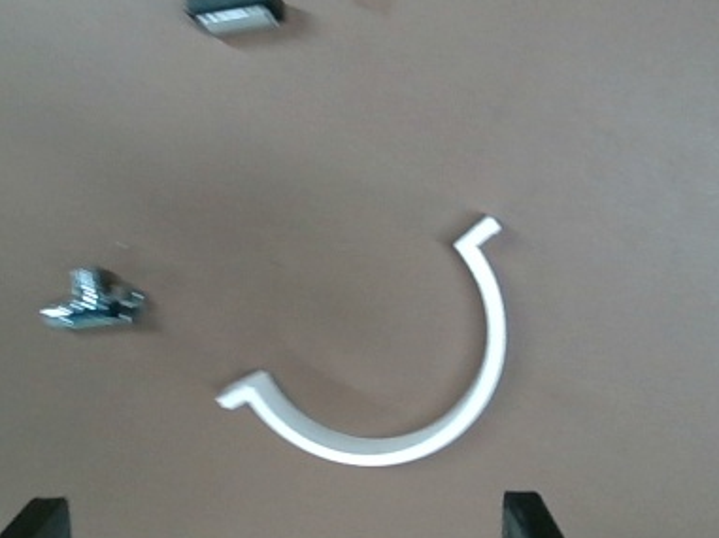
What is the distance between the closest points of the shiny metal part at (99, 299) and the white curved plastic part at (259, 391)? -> around 70 mm
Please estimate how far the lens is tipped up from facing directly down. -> around 11 degrees
